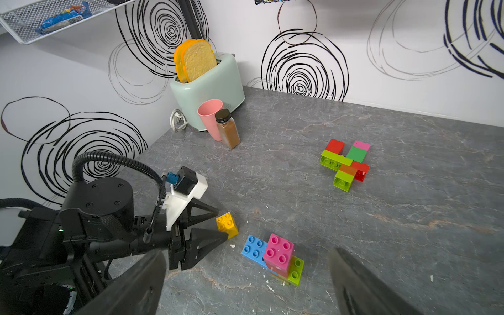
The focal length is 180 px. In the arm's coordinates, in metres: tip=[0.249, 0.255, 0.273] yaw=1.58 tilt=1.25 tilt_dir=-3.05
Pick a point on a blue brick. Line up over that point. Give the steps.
Blue brick: at (252, 249)
Where the gripper would land: (285, 314)
Gap right in the image ≈ -0.038 m
Gap up in the image ≈ 0.071 m
Image right, in the arm's axes = (cos(yaw), sin(yaw)) = (cos(1.58), sin(1.58)) = (-0.009, 1.000)
Image up, in the arm's axes = (-sin(yaw), cos(yaw)) = (-1.000, -0.009)
Move = gap right × image right + gap up × image up = -0.038 × (-0.009, 1.000) + 0.071 × (-1.000, -0.009) = (-0.071, -0.039) m
Target = tip + move = (0.249, 0.255) + (-0.071, -0.039) = (0.178, 0.216) m
Distance to move = √((-0.071)² + (-0.039)²) = 0.081 m
Lined up already (within 0.02 m)? 0.081 ≥ 0.02, so no
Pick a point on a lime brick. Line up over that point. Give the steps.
Lime brick: at (297, 268)
Where the gripper would land: (285, 314)
Gap right in the image ≈ 0.027 m
Gap up in the image ≈ 0.044 m
Image right, in the arm's axes = (cos(yaw), sin(yaw)) = (cos(1.58), sin(1.58)) = (-0.009, 1.000)
Image up, in the arm's axes = (-sin(yaw), cos(yaw)) = (-1.000, -0.009)
Move = gap right × image right + gap up × image up = 0.027 × (-0.009, 1.000) + 0.044 × (-1.000, -0.009) = (-0.044, 0.027) m
Target = tip + move = (0.249, 0.255) + (-0.044, 0.027) = (0.205, 0.282) m
Distance to move = √((-0.044)² + 0.027²) = 0.052 m
Lined up already (within 0.02 m)? 0.052 ≥ 0.02, so no
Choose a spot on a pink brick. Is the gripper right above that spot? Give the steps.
Pink brick: at (279, 251)
Where the gripper would land: (285, 314)
Gap right in the image ≈ 0.008 m (as if seen from straight overhead; perspective puts the point's pixel left of the landing spot)
Gap up in the image ≈ 0.049 m
Image right, in the arm's axes = (cos(yaw), sin(yaw)) = (cos(1.58), sin(1.58)) = (-0.009, 1.000)
Image up, in the arm's axes = (-sin(yaw), cos(yaw)) = (-1.000, -0.009)
Move = gap right × image right + gap up × image up = 0.008 × (-0.009, 1.000) + 0.049 × (-1.000, -0.009) = (-0.049, 0.008) m
Target = tip + move = (0.249, 0.255) + (-0.049, 0.008) = (0.200, 0.263) m
Distance to move = √((-0.049)² + 0.008²) = 0.050 m
Lined up (within 0.02 m)? 0.050 ≥ 0.02, so no
